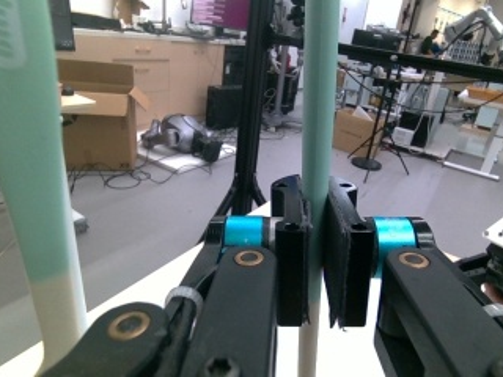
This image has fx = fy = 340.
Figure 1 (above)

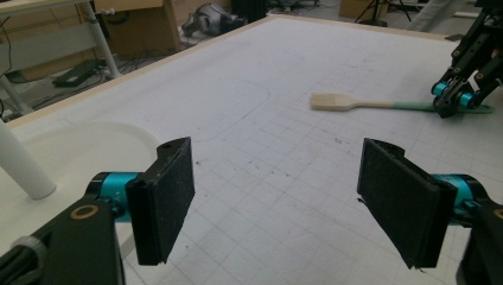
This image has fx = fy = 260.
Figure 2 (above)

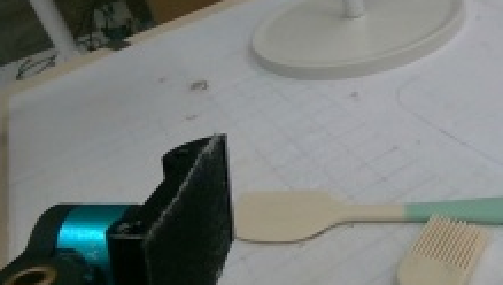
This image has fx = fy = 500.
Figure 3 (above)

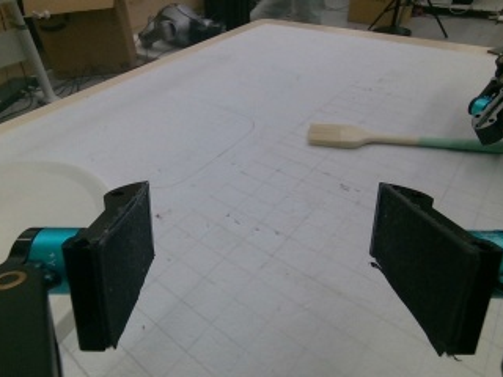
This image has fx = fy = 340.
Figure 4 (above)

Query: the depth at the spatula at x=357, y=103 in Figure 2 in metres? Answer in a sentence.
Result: In camera coordinates, the spatula at x=357, y=103 in Figure 2 has a depth of 0.31 m.
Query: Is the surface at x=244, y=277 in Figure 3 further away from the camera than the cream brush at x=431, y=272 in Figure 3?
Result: yes
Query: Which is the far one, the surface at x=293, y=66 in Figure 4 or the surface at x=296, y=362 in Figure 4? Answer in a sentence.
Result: For the surface at x=293, y=66 in Figure 4 versus the surface at x=296, y=362 in Figure 4, the deeper object is the surface at x=293, y=66 in Figure 4.
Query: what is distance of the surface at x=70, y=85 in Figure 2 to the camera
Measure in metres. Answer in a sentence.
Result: The distance from the camera to the surface at x=70, y=85 in Figure 2 is 1.90 m.
